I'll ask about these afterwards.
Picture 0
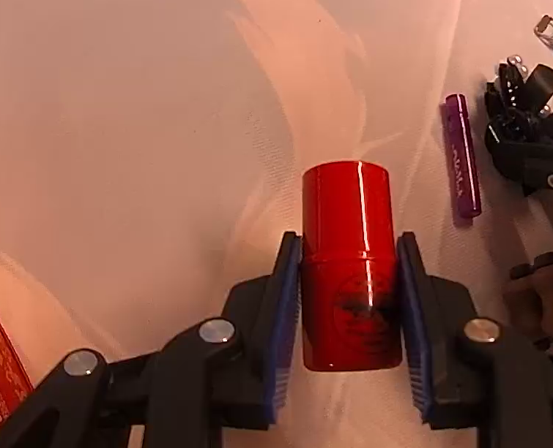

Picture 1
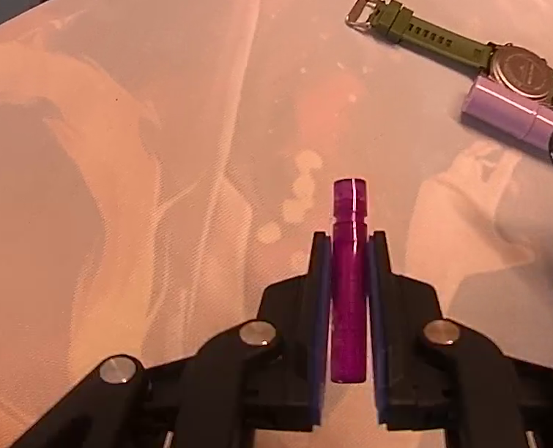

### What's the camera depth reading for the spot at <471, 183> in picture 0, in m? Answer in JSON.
{"estimate_m": 0.178}

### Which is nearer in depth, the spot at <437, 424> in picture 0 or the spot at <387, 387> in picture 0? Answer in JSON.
{"estimate": "spot at <437, 424> in picture 0"}

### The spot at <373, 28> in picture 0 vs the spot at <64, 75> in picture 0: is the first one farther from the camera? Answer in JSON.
{"estimate": true}

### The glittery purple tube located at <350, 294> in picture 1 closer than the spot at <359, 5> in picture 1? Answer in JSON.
{"estimate": true}

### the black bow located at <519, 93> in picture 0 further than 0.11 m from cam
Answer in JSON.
{"estimate": true}

